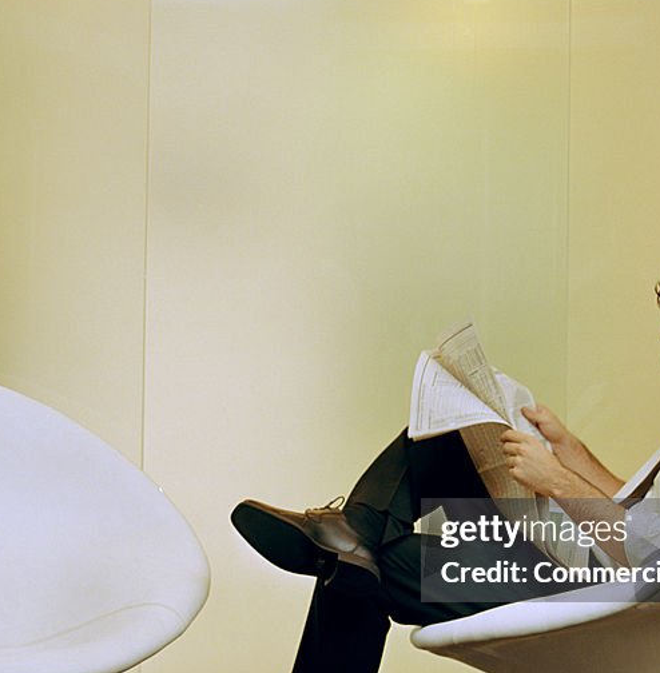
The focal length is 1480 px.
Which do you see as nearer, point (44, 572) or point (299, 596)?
point (44, 572)

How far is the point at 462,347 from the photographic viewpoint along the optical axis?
276cm

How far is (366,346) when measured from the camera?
11.4 ft

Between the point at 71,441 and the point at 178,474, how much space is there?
590 millimetres

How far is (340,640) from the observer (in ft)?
9.08

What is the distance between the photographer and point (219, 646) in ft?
11.4

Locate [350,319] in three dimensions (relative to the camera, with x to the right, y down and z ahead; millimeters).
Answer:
(48, -39, 3466)

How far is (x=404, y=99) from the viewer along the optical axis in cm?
346

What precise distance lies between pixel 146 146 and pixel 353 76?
1.68ft

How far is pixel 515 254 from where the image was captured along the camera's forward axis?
11.3 ft

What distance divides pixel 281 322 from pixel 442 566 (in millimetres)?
981

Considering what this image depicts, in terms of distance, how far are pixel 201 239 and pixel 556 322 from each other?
0.85m

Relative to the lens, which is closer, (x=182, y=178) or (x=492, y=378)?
(x=492, y=378)

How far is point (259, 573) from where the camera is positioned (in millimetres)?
3474

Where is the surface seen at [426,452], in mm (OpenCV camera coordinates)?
(176, 211, 2702)

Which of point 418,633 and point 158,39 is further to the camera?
point 158,39

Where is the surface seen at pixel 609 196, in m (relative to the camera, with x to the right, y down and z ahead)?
(0.65, -0.33, 3.47)

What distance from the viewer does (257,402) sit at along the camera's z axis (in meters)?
3.46

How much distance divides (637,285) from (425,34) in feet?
2.53

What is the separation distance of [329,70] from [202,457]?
0.96m

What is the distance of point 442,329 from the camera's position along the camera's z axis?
3.46 meters
